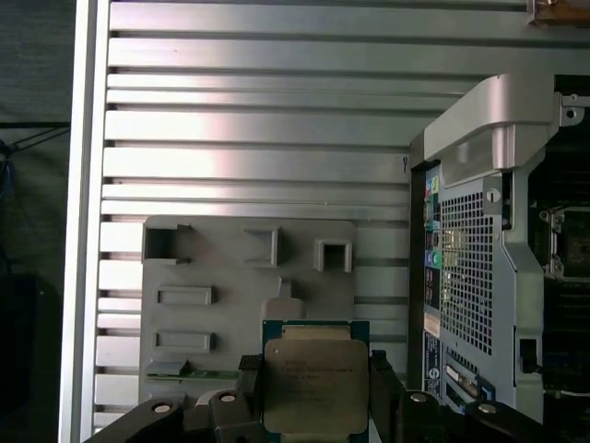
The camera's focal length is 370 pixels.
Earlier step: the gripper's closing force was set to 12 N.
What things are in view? Gripper, processor chip, grey tray, computer case, ridged metal surface
Where along the depth axis is the point at (123, 162), counting from the camera? Tell me briefly. Roughly 38.9 cm from the viewpoint.
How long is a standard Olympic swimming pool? 50 metres
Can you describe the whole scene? A ridged silver metal surface fills much of the view, with a grey moulded tray resting on it. At the bottom, dark gripper fingers hold a square chip with a metal top. Part of an open computer case, with a mesh grille and a row of ports, is on the right.
Which has the larger distance to the camera, the point at (532, 81) or the cpu at (316, 386)? Tell me briefly. the point at (532, 81)
For this photo, is the point at (78, 35) or the point at (251, 367) closer to the camera? Tell me briefly. That's the point at (251, 367).
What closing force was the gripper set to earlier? The gripper's closing force was set to 12 N.
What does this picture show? A gripper holds a square computer chip over a grey tray, with an open computer case nearby.
